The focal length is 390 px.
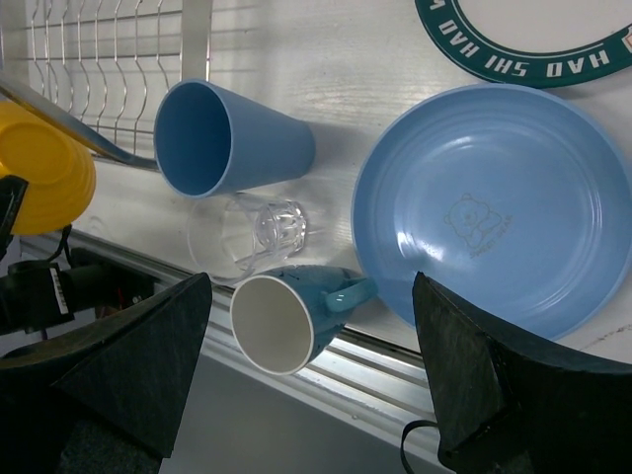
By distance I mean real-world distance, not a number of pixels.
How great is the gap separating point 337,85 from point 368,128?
0.174ft

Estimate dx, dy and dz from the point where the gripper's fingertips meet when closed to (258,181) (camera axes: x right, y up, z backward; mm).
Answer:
(-49, 63, -169)

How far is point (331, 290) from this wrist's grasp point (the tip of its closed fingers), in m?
0.167

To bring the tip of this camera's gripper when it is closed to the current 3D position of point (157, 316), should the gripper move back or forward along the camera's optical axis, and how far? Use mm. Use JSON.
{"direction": "back", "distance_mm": 47}

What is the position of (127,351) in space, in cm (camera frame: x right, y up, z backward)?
(-4.4, -2.6, -8.7)

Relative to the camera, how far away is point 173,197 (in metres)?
0.500

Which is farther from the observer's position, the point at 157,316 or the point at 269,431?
the point at 269,431

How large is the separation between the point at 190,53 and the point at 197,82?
0.568ft

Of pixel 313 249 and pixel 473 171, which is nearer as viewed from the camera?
pixel 473 171

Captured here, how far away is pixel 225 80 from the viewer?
1.408ft

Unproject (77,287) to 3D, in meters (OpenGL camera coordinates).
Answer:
(-0.334, -0.071, -0.521)

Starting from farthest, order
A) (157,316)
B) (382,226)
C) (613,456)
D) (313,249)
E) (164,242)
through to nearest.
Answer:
1. (164,242)
2. (313,249)
3. (382,226)
4. (157,316)
5. (613,456)

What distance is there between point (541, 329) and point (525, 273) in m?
0.042

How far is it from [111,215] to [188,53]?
291 millimetres

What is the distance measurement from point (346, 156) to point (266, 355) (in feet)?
0.629

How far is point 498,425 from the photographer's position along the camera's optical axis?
2.95 inches

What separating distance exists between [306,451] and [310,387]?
0.080m

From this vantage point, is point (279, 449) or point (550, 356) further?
point (279, 449)

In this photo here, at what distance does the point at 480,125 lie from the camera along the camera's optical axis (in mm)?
294

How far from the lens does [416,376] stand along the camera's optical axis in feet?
1.165

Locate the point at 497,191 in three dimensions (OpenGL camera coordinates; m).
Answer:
(0.133, 0.034, -0.297)

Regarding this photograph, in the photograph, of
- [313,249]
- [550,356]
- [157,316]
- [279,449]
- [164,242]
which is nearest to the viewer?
[550,356]

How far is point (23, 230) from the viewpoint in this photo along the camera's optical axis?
1.122 ft

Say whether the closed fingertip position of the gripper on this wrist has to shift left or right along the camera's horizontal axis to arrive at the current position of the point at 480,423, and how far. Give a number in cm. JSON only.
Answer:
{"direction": "right", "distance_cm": 3.9}

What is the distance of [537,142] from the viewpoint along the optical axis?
27.6 centimetres

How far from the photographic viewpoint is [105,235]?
0.593 m

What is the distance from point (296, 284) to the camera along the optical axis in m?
0.293
